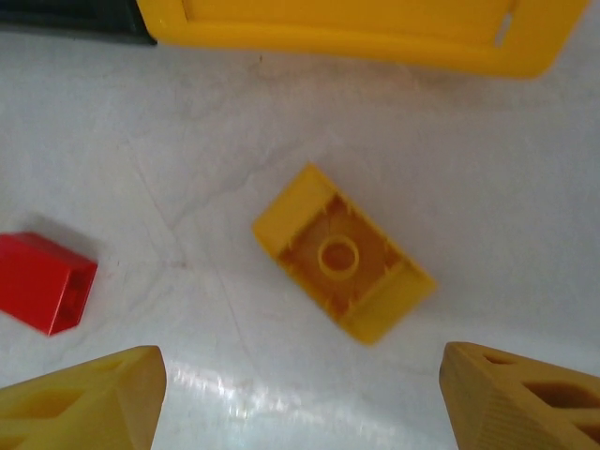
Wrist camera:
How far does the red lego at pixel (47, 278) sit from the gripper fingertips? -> Looks like 118 millimetres.
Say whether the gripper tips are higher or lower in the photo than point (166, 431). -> In the photo, the gripper tips appear higher than point (166, 431).
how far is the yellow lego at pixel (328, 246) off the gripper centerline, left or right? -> That's 9 millimetres to the right.
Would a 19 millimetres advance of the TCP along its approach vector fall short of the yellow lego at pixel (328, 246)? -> Yes
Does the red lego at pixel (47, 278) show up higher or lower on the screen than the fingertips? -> The red lego at pixel (47, 278) is higher in the image.
